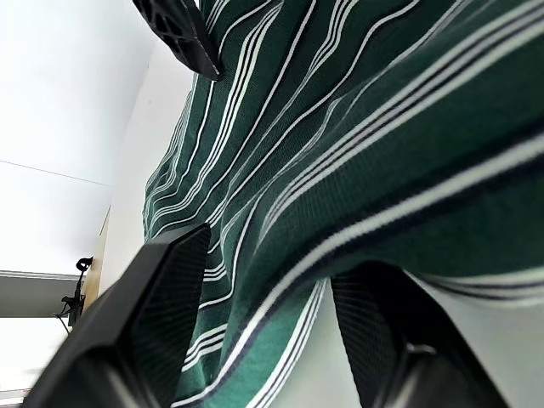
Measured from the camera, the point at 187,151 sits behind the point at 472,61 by 0.153 m.
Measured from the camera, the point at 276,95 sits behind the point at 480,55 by 0.077 m.
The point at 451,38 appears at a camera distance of 0.082 m.
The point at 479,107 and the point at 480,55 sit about 0.017 m from each other.
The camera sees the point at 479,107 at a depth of 0.072 m.
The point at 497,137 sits 0.069 m from the camera.
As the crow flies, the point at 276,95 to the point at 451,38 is 0.091 m.
